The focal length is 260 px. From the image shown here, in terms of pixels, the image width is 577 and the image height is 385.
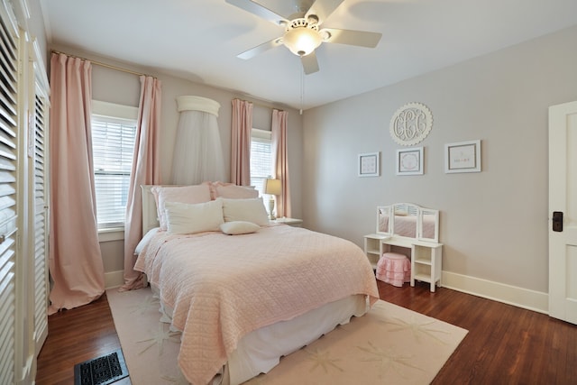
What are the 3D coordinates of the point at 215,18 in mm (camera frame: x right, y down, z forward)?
(-636, -1506, 2254)

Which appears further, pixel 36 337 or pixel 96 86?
pixel 96 86

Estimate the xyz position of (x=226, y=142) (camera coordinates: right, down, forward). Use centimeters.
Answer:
(-93, -75, 392)

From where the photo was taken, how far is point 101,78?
9.64ft

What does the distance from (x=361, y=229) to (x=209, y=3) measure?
132 inches

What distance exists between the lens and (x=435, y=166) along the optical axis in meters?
3.25

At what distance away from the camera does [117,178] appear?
311 centimetres

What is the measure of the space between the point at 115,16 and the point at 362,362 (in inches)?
133

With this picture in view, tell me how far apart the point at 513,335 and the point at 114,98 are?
455 centimetres

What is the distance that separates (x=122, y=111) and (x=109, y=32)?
854mm

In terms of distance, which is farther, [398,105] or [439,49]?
[398,105]

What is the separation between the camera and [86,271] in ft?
8.91

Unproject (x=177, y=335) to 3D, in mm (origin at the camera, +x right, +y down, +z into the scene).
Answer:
(-884, 1139, 2068)

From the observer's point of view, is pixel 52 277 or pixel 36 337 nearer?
pixel 36 337

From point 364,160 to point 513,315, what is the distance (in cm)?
242

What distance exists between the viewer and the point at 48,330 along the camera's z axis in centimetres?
213

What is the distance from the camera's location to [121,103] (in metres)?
3.06

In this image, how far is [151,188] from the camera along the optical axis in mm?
3041

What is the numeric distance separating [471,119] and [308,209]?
281 centimetres

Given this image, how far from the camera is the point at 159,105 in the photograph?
126 inches

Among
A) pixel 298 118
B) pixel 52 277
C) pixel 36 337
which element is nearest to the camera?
pixel 36 337

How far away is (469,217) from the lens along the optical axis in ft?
9.80

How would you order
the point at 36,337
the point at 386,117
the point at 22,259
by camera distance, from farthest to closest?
1. the point at 386,117
2. the point at 36,337
3. the point at 22,259
